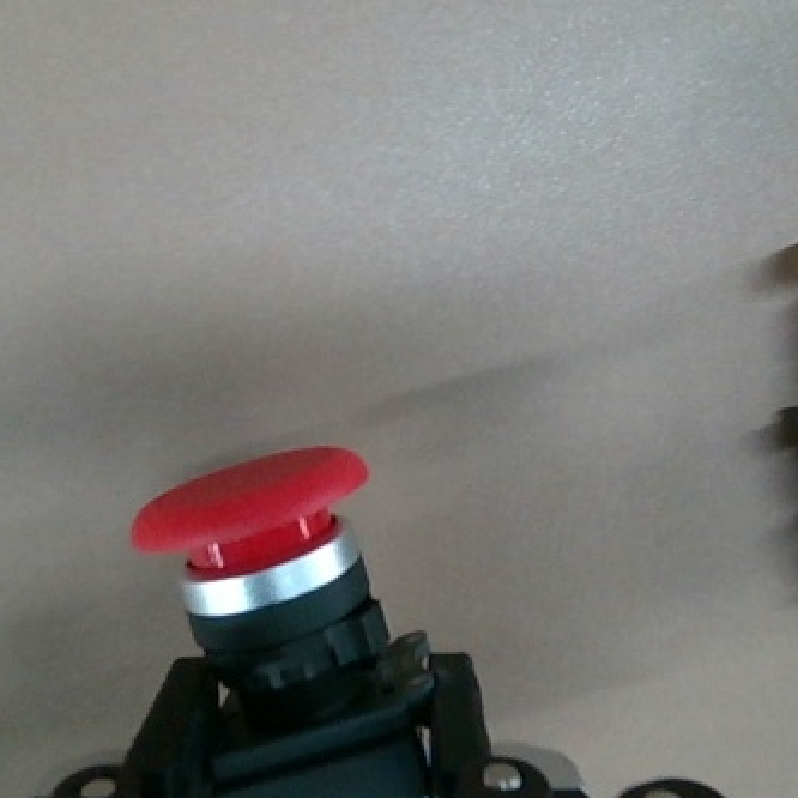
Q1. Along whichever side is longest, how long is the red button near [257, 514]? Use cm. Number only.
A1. 3.7

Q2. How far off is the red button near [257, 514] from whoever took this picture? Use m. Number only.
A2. 0.142

